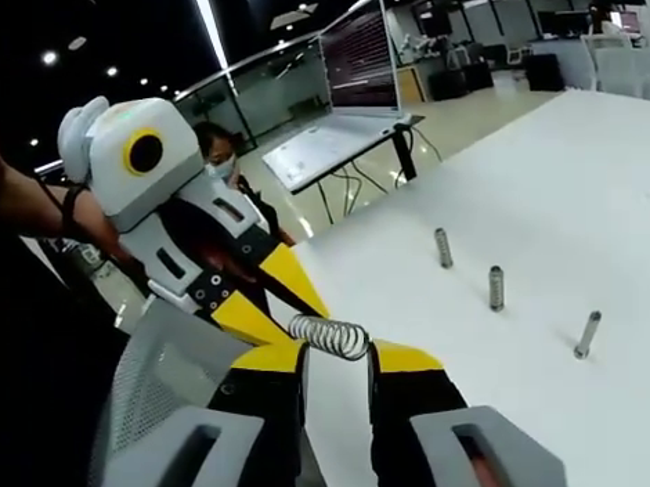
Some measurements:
Looking at this photo, what's the depth of the spring at x=329, y=332? roughly 13.0 cm
Say the depth of pixel x=251, y=85. roughly 508.2 cm
Tell me if pixel x=358, y=228 is farther away than pixel x=91, y=238. Write 1 for yes and 0 for no. 1
Tell me the distance from the camera to pixel x=201, y=381. roughly 25.5 cm
Quick one: pixel x=552, y=338 nearer the lens than pixel x=152, y=107? Write 1 for yes and 0 for no. 0
Report the depth value at pixel x=562, y=329. roughly 20.9 cm
What is the distance between pixel x=562, y=329 and the spring at x=329, y=332, measured point to point? roughly 24.8 cm
dist pixel x=251, y=85 to pixel x=358, y=228? roughly 571.6 cm
